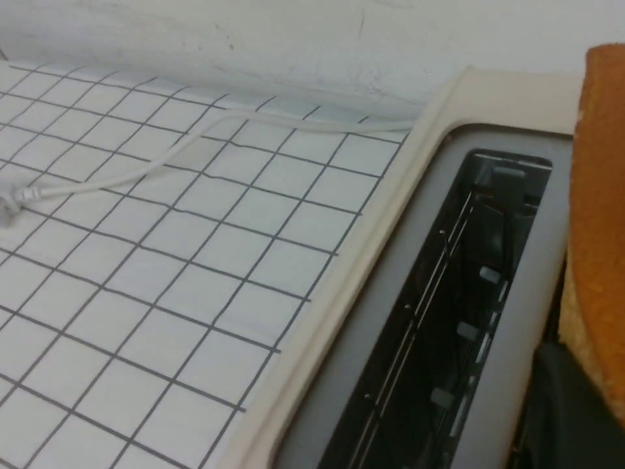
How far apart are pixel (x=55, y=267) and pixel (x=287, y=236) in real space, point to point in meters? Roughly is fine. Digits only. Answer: 0.17
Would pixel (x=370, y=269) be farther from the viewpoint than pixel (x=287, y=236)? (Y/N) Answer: N.
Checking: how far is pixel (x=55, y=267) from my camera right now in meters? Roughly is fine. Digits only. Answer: 0.43
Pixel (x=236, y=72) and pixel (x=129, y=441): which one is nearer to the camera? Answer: pixel (x=129, y=441)
